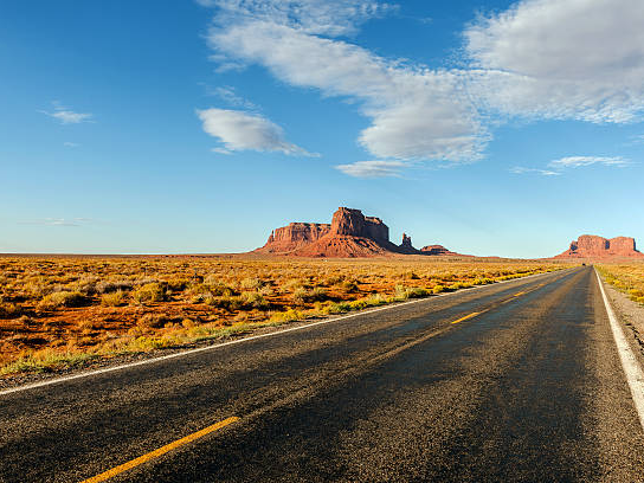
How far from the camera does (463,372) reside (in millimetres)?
6106

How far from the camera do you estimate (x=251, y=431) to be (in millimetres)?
3909

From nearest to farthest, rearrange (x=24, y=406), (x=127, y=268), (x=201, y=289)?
(x=24, y=406)
(x=201, y=289)
(x=127, y=268)

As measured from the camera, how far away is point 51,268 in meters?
41.8

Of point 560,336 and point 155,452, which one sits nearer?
point 155,452

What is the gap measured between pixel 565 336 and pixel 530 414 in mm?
5828

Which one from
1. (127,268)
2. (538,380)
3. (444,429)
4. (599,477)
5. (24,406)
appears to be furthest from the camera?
(127,268)

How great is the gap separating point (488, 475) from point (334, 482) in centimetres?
126

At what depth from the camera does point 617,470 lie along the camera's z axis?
3236 mm

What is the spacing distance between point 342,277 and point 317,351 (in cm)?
2556

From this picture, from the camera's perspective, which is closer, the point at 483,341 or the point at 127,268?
the point at 483,341

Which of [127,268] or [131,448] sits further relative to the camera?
[127,268]

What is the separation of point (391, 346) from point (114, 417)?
5.11 meters

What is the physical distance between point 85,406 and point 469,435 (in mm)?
4415

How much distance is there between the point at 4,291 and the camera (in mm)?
19492

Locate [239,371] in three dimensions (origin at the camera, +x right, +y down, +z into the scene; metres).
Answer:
(-1.30, 2.06, 6.17)

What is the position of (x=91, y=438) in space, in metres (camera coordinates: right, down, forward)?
(-2.25, 1.94, 3.85)

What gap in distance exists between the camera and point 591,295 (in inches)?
805

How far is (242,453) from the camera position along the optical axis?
347 centimetres

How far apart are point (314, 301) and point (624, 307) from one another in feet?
43.3

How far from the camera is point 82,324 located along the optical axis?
1303 centimetres

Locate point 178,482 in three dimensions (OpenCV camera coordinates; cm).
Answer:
(-112, 188, 305)

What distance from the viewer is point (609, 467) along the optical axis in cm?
329
